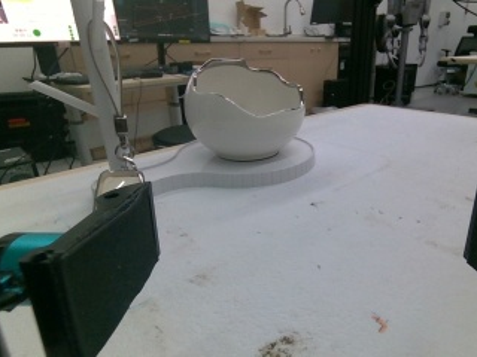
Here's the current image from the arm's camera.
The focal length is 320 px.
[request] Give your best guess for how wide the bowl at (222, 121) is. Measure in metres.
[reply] 0.125 m.
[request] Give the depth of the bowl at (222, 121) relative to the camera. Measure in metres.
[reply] 0.322 m.
